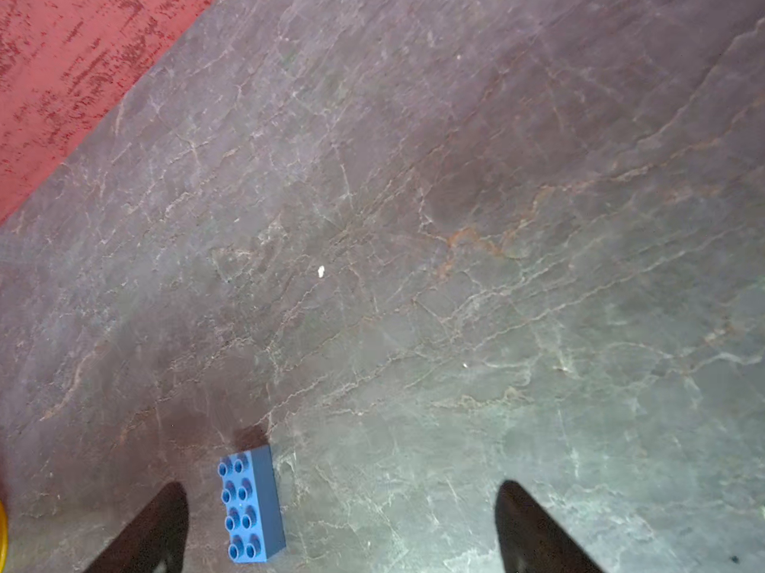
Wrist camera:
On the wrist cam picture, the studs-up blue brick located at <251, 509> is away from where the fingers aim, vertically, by 6.2 inches down.
